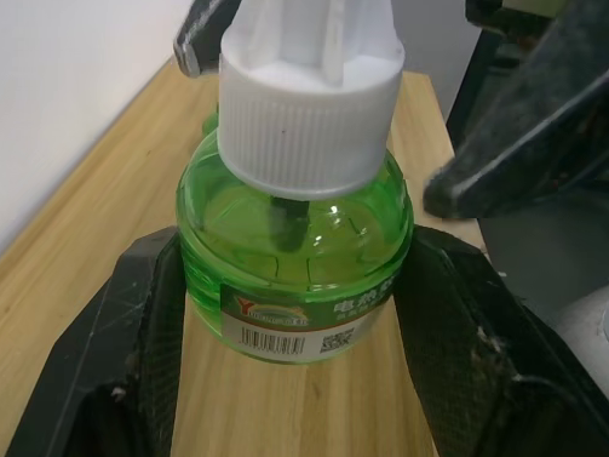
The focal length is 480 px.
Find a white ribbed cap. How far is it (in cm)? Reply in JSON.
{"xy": [311, 47], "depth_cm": 5.7}
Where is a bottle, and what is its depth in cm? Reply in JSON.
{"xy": [294, 210], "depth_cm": 7.2}
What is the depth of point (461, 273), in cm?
7.0
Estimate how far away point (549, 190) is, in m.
0.077
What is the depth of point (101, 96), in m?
0.376
